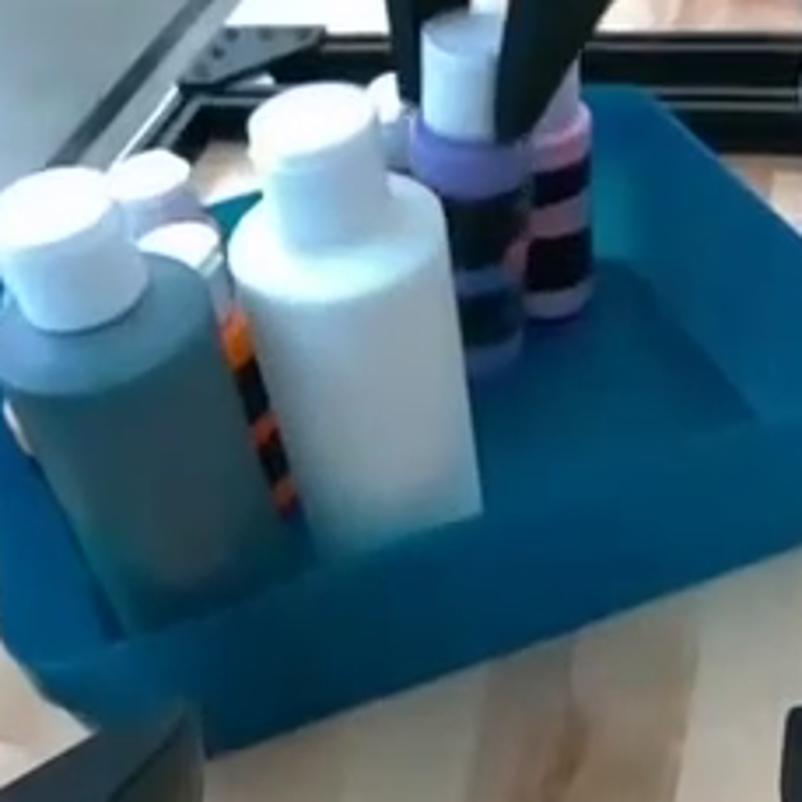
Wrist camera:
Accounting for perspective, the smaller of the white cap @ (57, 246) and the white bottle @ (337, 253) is the white cap.
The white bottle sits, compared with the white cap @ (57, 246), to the right in the photo.
